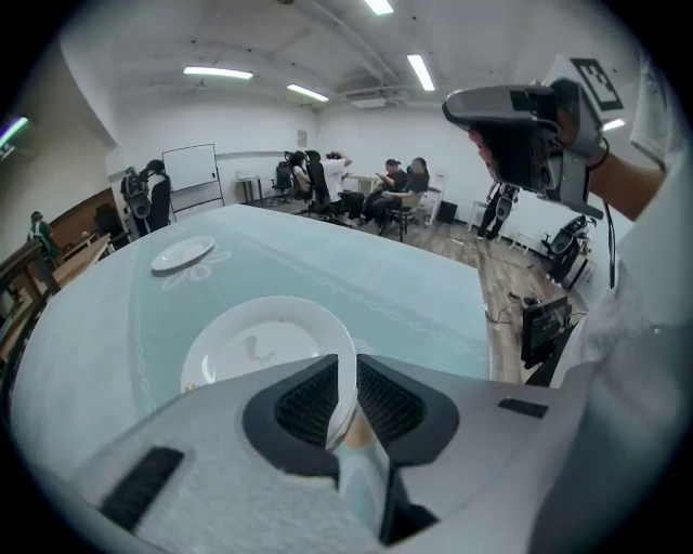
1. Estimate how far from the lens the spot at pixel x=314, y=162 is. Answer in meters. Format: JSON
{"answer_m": 1.77}
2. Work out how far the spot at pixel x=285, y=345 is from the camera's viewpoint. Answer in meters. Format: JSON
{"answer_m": 0.14}
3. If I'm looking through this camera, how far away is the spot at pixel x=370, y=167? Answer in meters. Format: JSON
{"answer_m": 4.39}
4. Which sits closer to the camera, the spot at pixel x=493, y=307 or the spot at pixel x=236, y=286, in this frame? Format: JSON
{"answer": "spot at pixel x=236, y=286"}
